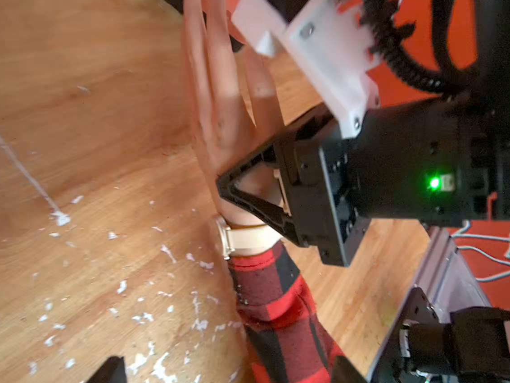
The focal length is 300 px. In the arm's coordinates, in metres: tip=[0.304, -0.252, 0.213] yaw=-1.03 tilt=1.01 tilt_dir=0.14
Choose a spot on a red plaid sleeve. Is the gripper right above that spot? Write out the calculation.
Red plaid sleeve: at (284, 335)
Going straight down, the gripper lands at: (101, 355)
Offset right in the picture ≈ 0.133 m
Offset up in the picture ≈ 0.013 m
Picture right, in the arm's axes = (cos(yaw), sin(yaw)) = (cos(-1.03), sin(-1.03)) = (0.515, -0.857)
Picture up, in the arm's axes = (-sin(yaw), cos(yaw)) = (0.857, 0.515)
Move = offset right × picture right + offset up × picture up = 0.133 × (0.515, -0.857) + 0.013 × (0.857, 0.515) = (0.080, -0.107) m
Target = tip + move = (0.304, -0.252) + (0.080, -0.107) = (0.384, -0.359) m
Distance to move = √(0.080² + (-0.107)²) = 0.134 m
Lined up (within 0.02 m)? 0.134 ≥ 0.02, so no
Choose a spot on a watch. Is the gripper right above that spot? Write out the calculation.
Watch: at (240, 237)
Going straight down, the gripper lands at: (101, 355)
Offset right in the picture ≈ 0.079 m
Offset up in the picture ≈ 0.083 m
Picture right, in the arm's axes = (cos(yaw), sin(yaw)) = (cos(-1.03), sin(-1.03)) = (0.515, -0.857)
Picture up, in the arm's axes = (-sin(yaw), cos(yaw)) = (0.857, 0.515)
Move = offset right × picture right + offset up × picture up = 0.079 × (0.515, -0.857) + 0.083 × (0.857, 0.515) = (0.112, -0.025) m
Target = tip + move = (0.304, -0.252) + (0.112, -0.025) = (0.416, -0.277) m
Distance to move = √(0.112² + (-0.025)²) = 0.115 m
Lined up (within 0.02 m)? 0.115 ≥ 0.02, so no
